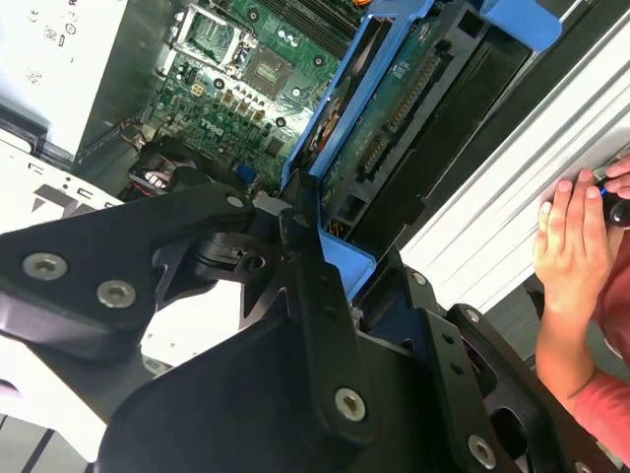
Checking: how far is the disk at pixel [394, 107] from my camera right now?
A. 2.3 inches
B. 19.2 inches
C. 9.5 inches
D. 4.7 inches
D
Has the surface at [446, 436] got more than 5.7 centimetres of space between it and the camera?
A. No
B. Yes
B
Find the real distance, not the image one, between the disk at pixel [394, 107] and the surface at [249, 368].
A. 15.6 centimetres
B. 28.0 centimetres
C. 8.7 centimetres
C
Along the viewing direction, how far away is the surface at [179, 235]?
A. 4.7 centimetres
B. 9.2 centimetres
B
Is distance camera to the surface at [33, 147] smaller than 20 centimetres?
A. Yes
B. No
B
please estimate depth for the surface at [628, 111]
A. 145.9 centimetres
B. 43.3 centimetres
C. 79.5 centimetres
B
